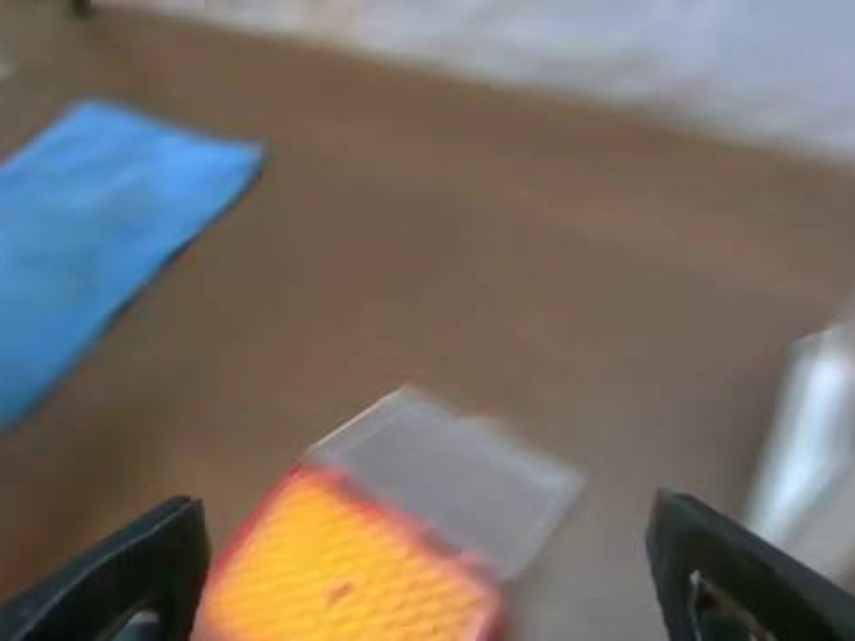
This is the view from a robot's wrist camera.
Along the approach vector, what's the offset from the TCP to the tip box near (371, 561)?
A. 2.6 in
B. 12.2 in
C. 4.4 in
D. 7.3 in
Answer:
C
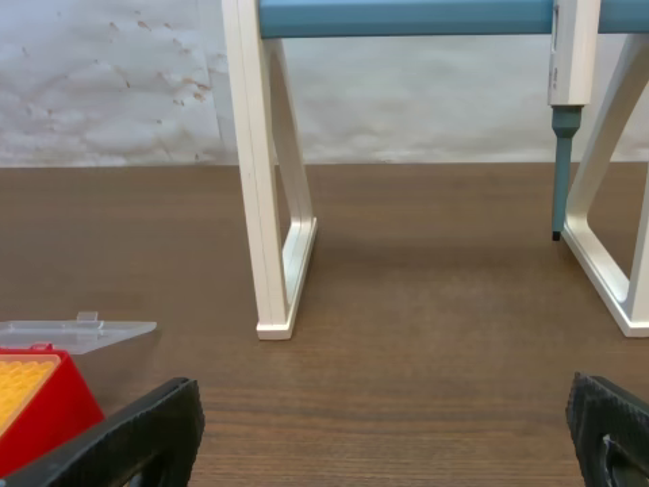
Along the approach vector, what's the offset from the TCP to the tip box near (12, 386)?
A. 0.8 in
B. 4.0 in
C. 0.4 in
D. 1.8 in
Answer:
B
